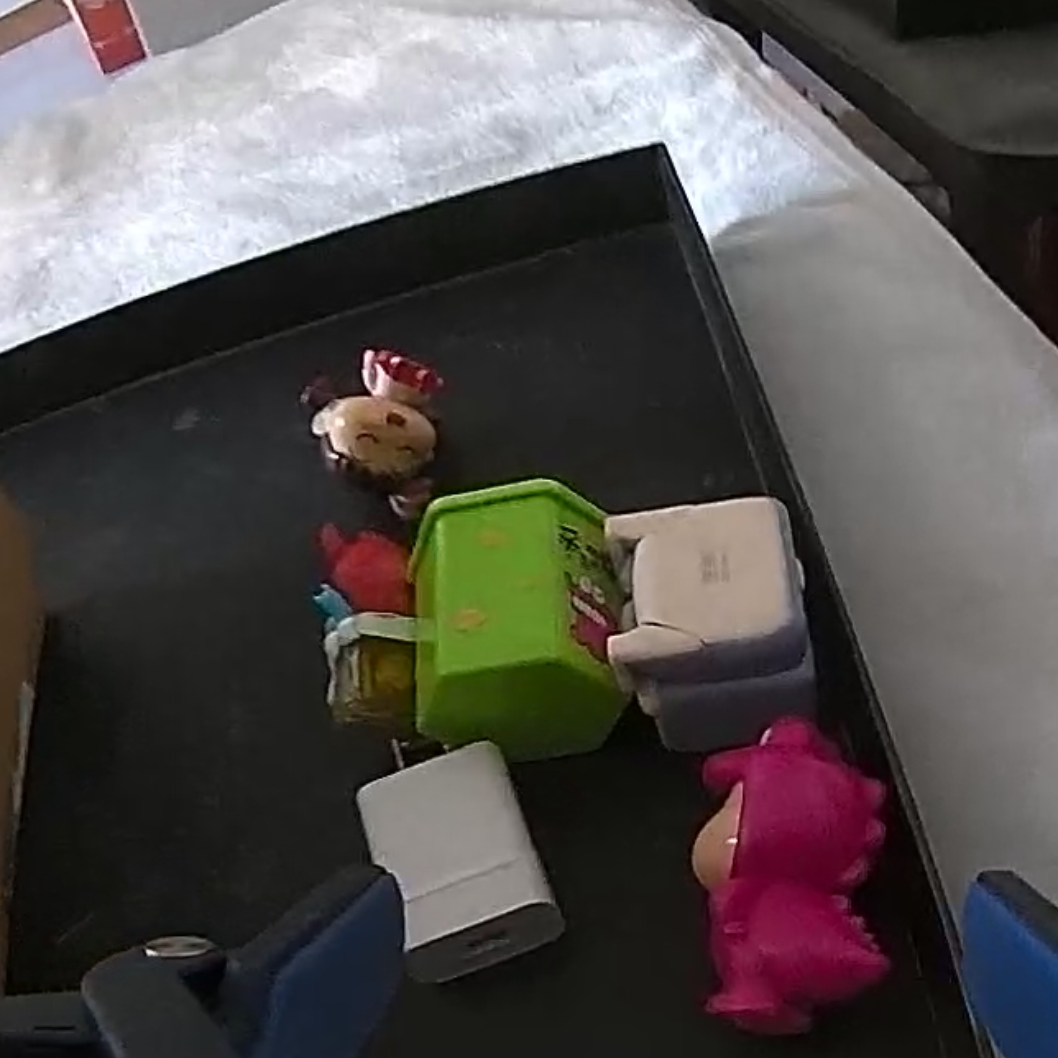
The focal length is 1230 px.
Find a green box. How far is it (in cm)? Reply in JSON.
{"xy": [515, 582], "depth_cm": 26.2}
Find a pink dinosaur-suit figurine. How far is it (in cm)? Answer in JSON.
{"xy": [797, 833], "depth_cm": 23.0}
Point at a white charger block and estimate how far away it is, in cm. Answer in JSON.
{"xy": [442, 827], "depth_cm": 25.5}
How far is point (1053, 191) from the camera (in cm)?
46.8
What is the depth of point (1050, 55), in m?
0.488
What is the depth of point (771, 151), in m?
0.423
